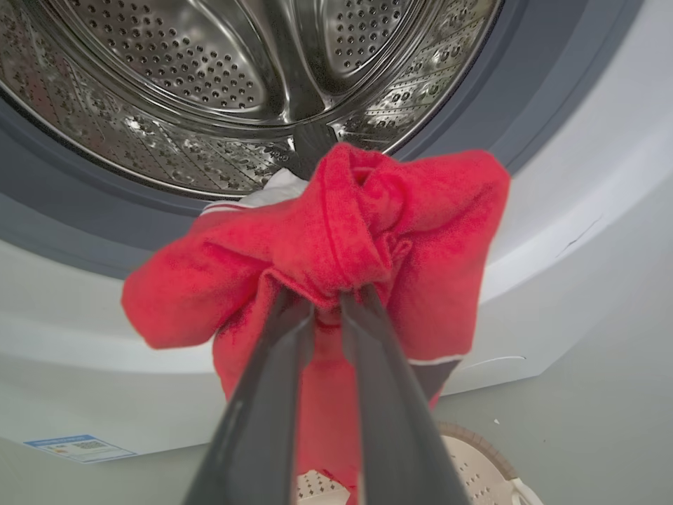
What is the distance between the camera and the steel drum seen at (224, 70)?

49.3 centimeters

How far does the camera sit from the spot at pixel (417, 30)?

47.0 centimeters

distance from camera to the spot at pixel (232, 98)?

52.7 centimeters

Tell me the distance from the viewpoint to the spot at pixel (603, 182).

21.4 centimeters

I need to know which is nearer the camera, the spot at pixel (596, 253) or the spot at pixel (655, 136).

the spot at pixel (655, 136)

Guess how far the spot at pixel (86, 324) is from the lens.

23.9 centimeters

